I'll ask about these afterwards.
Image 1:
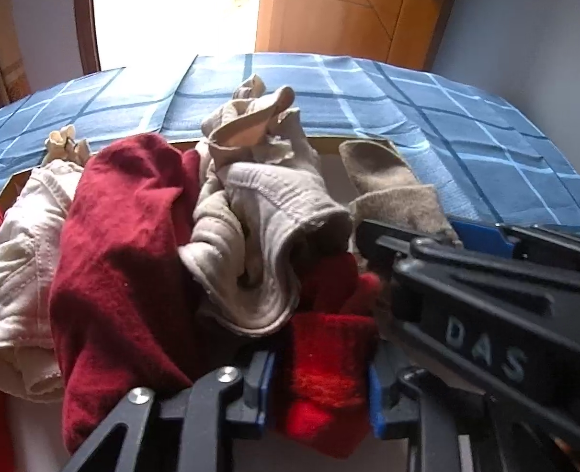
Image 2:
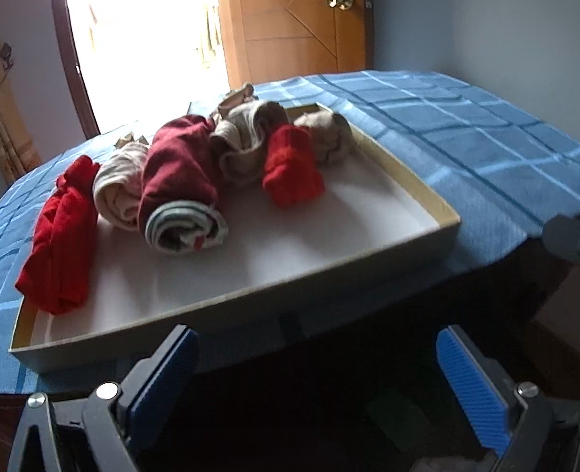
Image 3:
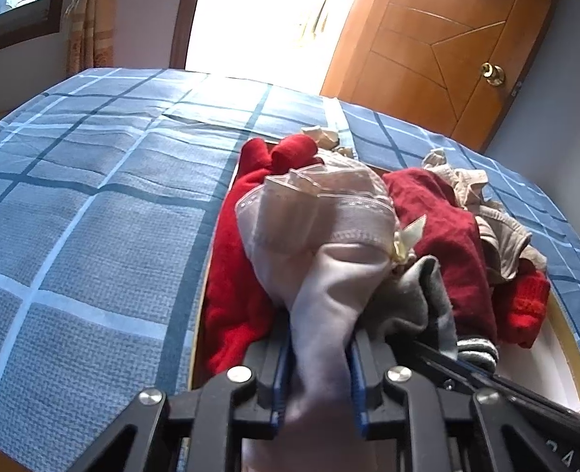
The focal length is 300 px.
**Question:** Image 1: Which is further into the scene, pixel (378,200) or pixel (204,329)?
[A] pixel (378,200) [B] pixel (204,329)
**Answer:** [A]

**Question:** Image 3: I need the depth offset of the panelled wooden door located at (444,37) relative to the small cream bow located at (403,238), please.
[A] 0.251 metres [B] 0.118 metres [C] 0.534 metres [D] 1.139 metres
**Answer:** [C]

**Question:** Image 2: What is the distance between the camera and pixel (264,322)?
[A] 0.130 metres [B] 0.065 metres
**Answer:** [A]

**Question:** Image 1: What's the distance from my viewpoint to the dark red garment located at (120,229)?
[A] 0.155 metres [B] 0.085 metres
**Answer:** [B]

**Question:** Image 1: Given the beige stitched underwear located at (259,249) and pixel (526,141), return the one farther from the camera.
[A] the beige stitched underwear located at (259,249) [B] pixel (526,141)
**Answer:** [B]

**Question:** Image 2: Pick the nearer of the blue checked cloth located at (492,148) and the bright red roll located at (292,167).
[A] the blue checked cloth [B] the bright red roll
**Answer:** [B]

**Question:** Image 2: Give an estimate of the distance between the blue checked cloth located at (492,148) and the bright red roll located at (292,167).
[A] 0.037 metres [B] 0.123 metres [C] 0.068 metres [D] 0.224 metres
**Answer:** [D]

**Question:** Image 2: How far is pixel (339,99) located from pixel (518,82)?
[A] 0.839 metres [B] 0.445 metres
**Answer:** [B]

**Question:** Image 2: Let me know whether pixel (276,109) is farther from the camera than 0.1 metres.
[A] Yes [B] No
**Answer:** [A]

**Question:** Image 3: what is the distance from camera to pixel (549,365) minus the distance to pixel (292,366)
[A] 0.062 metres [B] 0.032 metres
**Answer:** [A]

